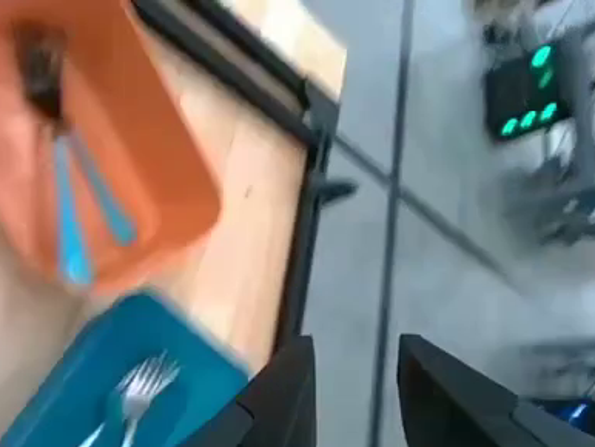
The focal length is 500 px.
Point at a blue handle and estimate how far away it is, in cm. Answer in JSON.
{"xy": [119, 224], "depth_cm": 39.8}
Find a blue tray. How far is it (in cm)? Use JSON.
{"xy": [141, 330], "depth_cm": 37.9}
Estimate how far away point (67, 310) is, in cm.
36.2
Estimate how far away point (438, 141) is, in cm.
273.4
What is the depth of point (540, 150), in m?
3.646
